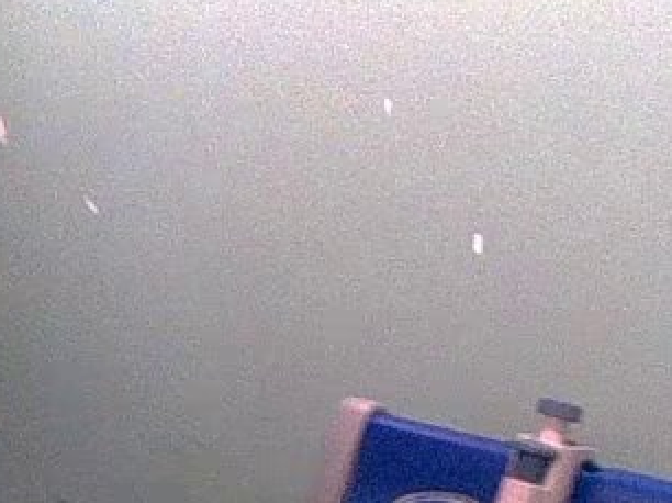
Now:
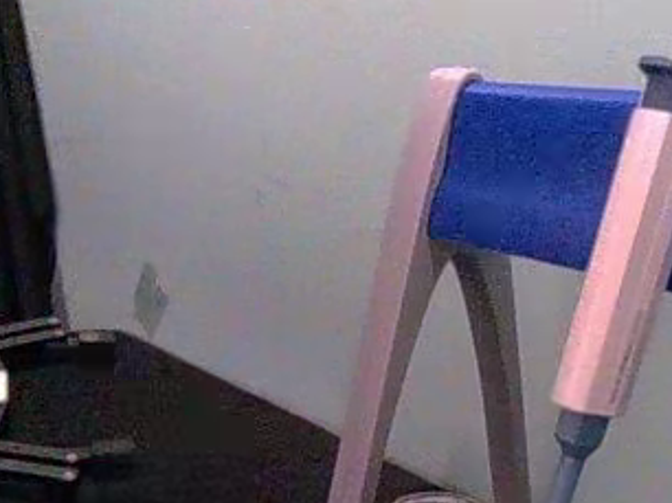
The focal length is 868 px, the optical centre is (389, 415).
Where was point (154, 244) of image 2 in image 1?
[74, 490]
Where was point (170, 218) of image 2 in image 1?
[91, 468]
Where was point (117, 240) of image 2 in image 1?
[36, 482]
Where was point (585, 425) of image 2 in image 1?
out of view
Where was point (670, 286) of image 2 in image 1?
out of view
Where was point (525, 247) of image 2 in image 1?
out of view
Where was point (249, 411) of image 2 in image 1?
out of view
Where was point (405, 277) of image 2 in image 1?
out of view
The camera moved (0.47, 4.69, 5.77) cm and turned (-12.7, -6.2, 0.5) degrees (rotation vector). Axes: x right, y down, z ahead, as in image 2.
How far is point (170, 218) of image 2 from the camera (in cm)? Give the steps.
Match in image 1: (91, 468)
Lens distortion: small
Corrected for the turn = (91, 468) rotated by (12.7, 6.2, -0.5) degrees = (190, 278)
Shift in y = 278 - 218 = 60 px
Pixels from centre = 278 - 415 = -137 px
Depth = (focal length * move down - pixels from centre * move ahead) / shift = (868 * 4.69 - (-137) * 5.77) / 60 = (4070.92 - (-790.49)) / 60 = 4861.41 / 60 = 81.0 cm
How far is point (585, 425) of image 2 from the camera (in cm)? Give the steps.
Match in image 1: out of view, so can't triangulate
Estimated depth: about 30.2 cm
